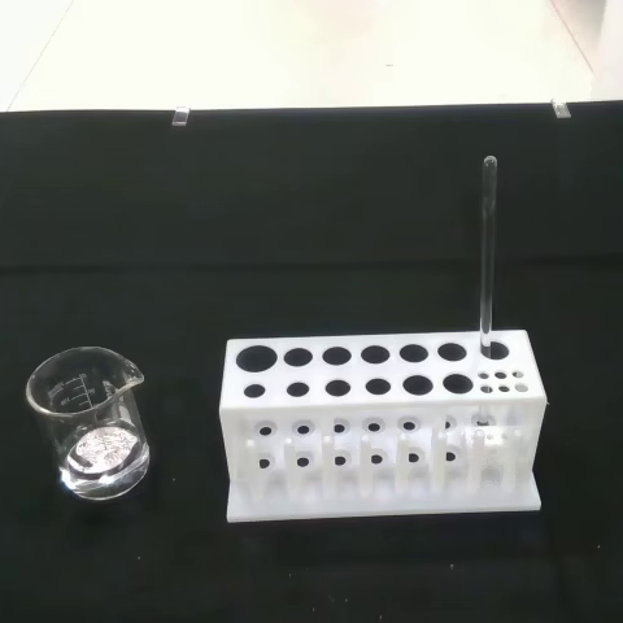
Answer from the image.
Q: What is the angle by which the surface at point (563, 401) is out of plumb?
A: 90 degrees
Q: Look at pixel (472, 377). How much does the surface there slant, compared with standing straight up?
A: 86 degrees
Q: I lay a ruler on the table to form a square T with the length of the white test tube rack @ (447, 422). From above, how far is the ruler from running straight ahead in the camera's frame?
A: 0 degrees
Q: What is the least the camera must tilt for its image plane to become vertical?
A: 41 degrees
